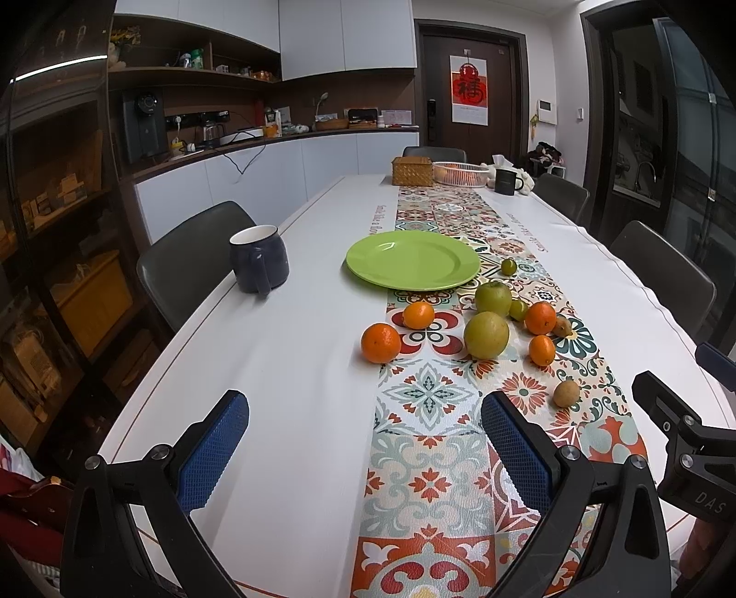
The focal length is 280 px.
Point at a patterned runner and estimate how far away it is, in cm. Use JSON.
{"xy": [445, 522], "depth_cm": 15.7}
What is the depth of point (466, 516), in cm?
15.9
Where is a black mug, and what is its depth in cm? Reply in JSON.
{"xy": [259, 262], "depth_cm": 36.7}
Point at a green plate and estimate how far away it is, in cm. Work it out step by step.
Position in the image: (405, 260)
Edges: (346, 257), (479, 263)
Apparent size = sqrt((479 - 346)^2 + (263 - 257)^2) = 133 px
Actual size ≈ 21.7 cm
Distance from the camera = focal length * actual size / apparent size = 280 * 21.7 / 133 = 45.7 cm
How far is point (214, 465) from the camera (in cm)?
7.4
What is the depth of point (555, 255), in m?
0.498
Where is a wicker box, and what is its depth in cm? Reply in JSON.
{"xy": [412, 171], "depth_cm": 97.2}
